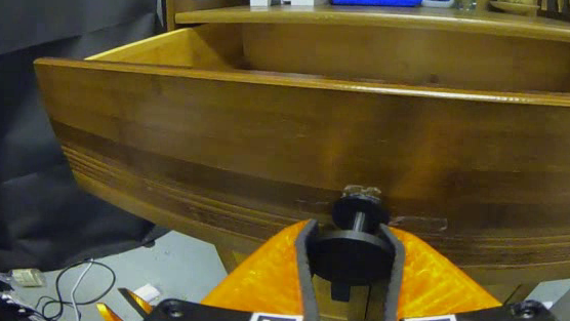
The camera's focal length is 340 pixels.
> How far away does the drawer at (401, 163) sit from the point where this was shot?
~0.143 m.
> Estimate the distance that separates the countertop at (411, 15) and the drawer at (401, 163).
~0.209 m.
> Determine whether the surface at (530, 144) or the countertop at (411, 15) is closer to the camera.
The surface at (530, 144).
